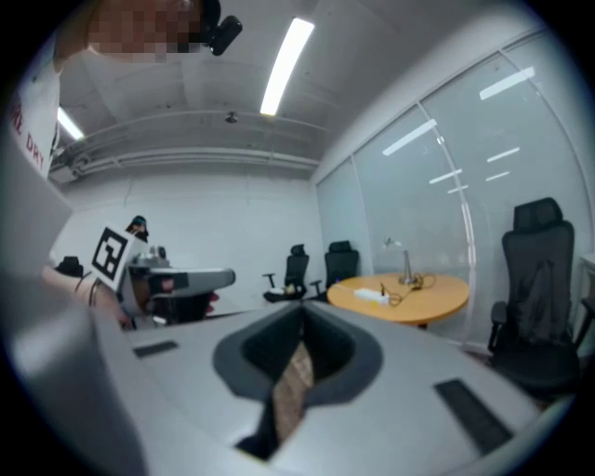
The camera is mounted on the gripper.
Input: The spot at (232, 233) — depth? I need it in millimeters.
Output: approximately 2313 millimeters
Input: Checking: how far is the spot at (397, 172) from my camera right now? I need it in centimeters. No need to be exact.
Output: approximately 126 centimeters
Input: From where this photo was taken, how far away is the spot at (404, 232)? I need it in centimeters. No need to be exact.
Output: approximately 125 centimeters
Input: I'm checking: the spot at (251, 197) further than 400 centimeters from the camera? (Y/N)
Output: N
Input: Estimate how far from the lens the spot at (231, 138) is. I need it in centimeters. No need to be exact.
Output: approximately 233 centimeters
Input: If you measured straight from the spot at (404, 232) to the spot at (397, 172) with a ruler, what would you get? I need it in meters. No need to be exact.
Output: approximately 0.65 meters
